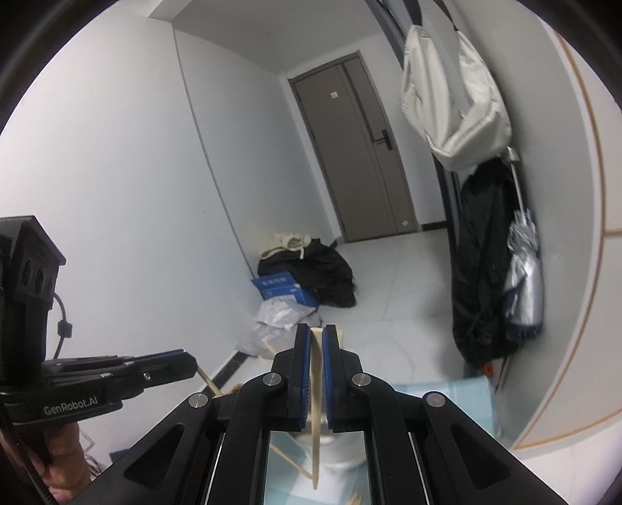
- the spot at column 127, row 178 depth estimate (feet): 2.5
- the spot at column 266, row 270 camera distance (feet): 4.7
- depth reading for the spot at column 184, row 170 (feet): 3.5
